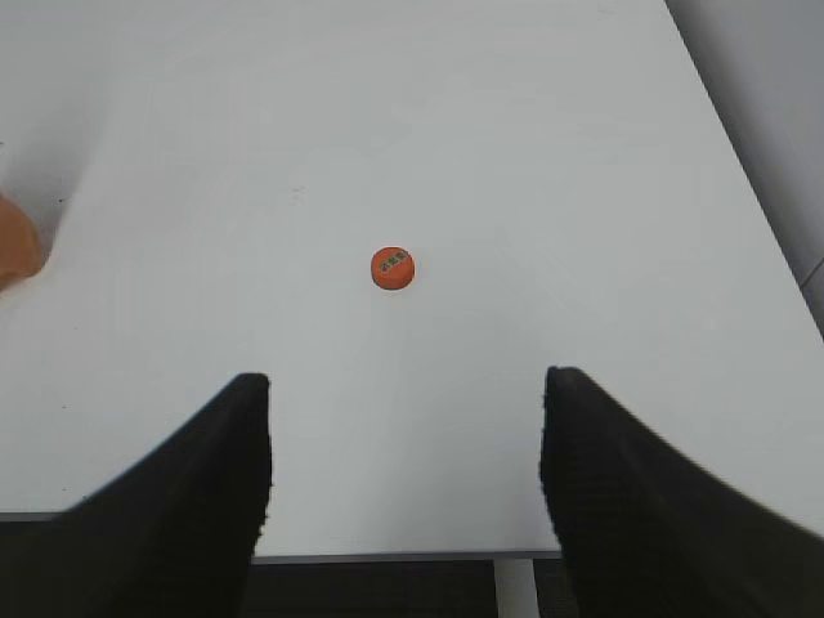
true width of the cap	2.8 centimeters
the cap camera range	40.7 centimeters
